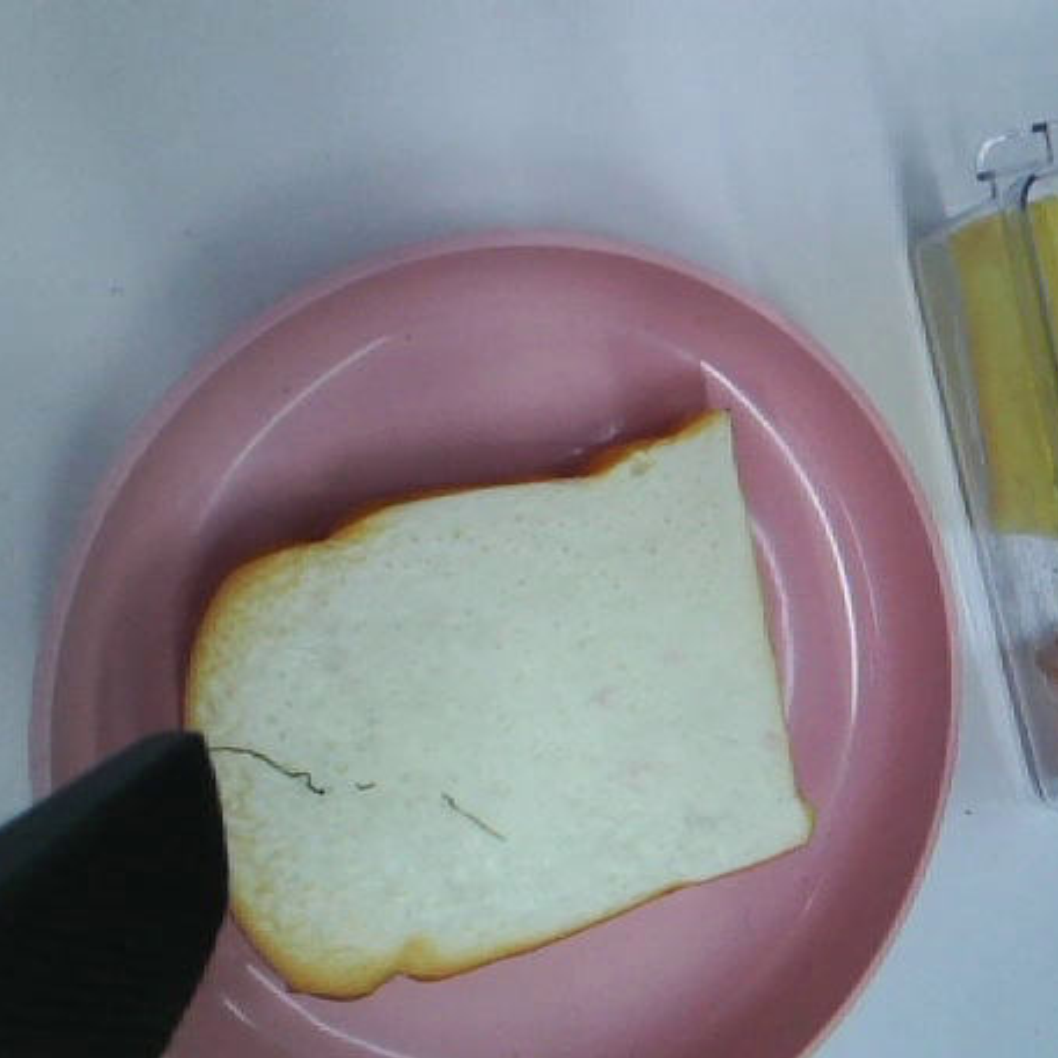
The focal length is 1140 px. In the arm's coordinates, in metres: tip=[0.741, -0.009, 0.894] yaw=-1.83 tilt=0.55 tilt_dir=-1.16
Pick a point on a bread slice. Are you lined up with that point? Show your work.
Bread slice: at (488, 718)
Spot straight below the gripper: (392, 633)
Error right in the picture ≈ 0.021 m
Error up in the picture ≈ -0.019 m
Picture right, in the arm's axes = (cos(yaw), sin(yaw)) = (cos(-1.83), sin(-1.83)) = (-0.256, -0.967)
Picture up, in the arm's axes = (-sin(yaw), cos(yaw)) = (0.967, -0.256)
Move = error right · picture right + error up · picture up = 0.021 · (-0.256, -0.967) + (-0.019) · (0.967, -0.256) = (-0.024, -0.015) m
Target = tip + move = (0.741, -0.009) + (-0.024, -0.015) = (0.717, -0.024) m
Distance to move = √((-0.024)² + (-0.015)²) = 0.028 m
Lined up (within 0.02 m)? 0.028 ≥ 0.02, so no
